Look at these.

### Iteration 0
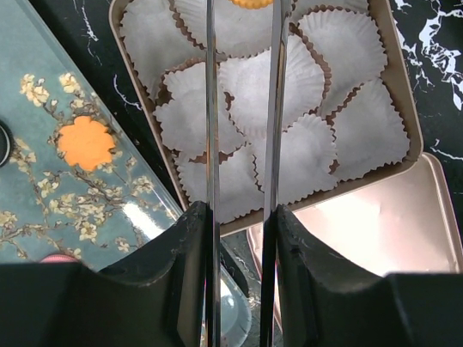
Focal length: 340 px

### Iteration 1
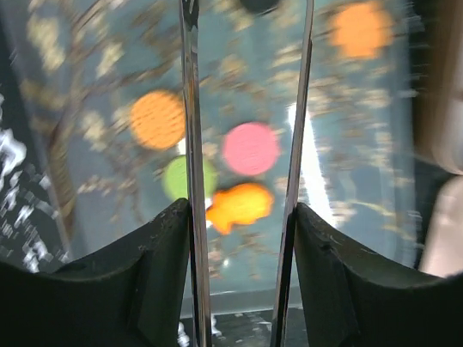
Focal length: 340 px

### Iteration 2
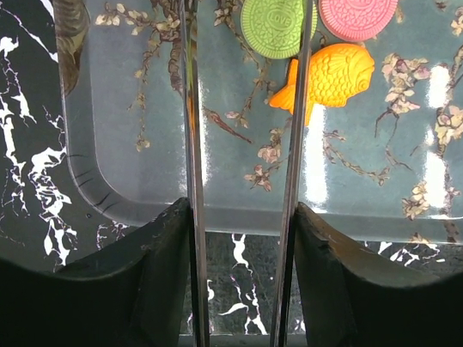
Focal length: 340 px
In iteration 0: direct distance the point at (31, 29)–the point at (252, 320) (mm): 320
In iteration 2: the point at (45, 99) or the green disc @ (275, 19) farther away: point at (45, 99)
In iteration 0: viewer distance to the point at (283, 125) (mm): 265
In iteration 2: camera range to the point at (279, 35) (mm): 193
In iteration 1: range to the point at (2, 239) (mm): 338
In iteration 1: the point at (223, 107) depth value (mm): 281
